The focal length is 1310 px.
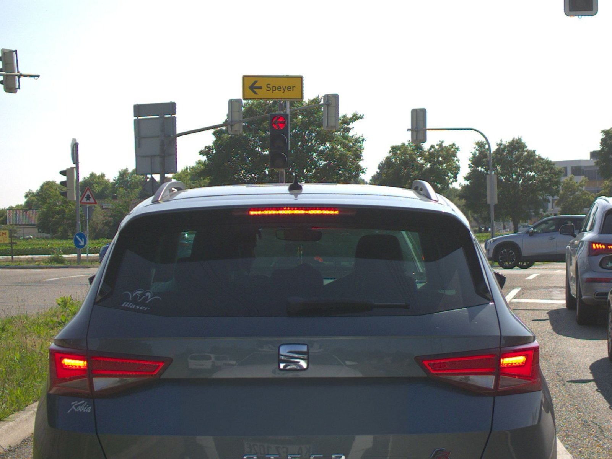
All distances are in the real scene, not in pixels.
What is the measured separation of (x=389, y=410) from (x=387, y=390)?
0.09m

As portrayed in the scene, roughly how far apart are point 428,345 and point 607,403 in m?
6.52

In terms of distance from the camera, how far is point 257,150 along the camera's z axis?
67.0m

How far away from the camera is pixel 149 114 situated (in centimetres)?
5293

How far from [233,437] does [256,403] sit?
13 cm

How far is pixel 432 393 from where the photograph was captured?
156 inches

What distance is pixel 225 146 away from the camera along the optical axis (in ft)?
229

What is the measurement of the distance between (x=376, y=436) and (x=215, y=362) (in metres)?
0.54

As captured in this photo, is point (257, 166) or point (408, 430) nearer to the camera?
point (408, 430)

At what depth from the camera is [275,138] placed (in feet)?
220

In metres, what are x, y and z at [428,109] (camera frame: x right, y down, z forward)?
(4.80, -4.66, 51.23)

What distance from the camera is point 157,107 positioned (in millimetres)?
52827

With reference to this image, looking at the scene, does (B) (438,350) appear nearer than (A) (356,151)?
Yes

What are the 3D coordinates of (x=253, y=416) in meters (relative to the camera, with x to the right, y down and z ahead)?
(-0.16, 0.57, 4.03)

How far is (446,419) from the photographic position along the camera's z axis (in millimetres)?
4053

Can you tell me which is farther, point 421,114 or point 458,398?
point 421,114

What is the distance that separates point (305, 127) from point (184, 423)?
64071 millimetres

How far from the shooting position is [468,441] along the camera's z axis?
399cm

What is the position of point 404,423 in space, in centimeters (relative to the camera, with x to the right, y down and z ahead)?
(30, 59, 403)

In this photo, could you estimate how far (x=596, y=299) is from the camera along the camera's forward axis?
636 inches

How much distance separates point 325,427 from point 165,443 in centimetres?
49

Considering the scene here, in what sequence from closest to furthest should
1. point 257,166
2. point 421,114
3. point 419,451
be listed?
point 419,451 → point 421,114 → point 257,166

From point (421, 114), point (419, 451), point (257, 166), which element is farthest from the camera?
point (257, 166)
